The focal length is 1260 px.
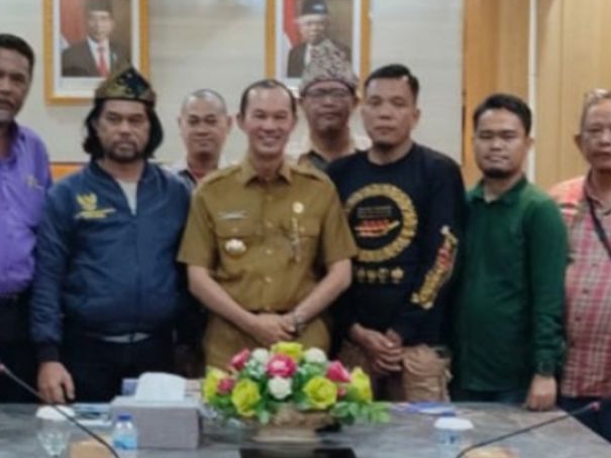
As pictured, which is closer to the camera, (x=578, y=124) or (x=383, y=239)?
(x=383, y=239)

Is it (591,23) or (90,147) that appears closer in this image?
(90,147)

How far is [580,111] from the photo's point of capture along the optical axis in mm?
5174

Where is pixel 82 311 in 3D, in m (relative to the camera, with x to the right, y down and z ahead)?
(-0.58, 0.21, 3.30)

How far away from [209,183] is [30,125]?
6.39 feet

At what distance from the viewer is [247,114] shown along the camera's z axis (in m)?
3.38

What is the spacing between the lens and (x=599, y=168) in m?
3.55

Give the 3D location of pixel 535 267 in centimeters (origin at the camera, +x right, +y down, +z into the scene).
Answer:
(61, 10, 333)

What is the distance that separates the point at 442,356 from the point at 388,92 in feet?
2.42

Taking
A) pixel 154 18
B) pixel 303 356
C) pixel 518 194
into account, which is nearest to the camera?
pixel 303 356

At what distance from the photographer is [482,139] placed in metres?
3.40

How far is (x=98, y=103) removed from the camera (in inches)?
135

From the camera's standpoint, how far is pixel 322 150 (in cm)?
384

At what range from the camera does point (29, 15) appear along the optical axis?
16.5ft

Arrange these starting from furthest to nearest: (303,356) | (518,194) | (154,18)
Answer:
(154,18)
(518,194)
(303,356)

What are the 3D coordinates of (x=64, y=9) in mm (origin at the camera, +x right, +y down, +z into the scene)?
(-964, -878, 5035)

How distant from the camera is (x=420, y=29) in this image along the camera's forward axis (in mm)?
5091

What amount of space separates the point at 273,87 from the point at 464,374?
3.10 ft

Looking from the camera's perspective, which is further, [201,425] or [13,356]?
[13,356]

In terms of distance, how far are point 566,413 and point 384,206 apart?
2.53ft

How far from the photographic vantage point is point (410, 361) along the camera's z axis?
3.37m

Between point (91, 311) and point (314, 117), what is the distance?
94 cm

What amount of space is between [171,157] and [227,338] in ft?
6.29
